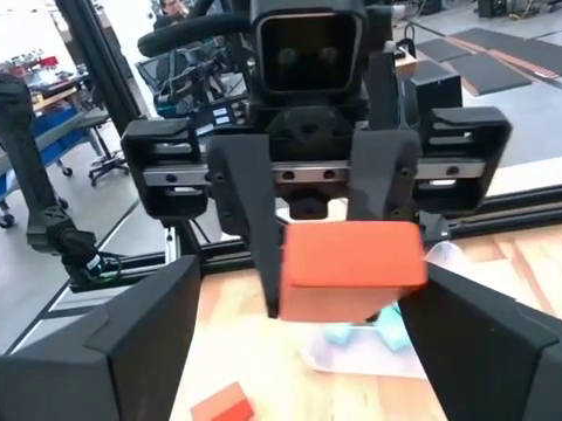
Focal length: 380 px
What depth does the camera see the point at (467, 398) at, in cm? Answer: Estimated at 7.8cm.
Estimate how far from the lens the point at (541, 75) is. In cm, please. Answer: About 334.5cm.
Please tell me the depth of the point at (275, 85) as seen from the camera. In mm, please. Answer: 180mm.
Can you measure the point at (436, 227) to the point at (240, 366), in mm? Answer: 340mm or so.
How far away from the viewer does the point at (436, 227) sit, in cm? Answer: Around 56.6cm.
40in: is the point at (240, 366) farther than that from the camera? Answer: no
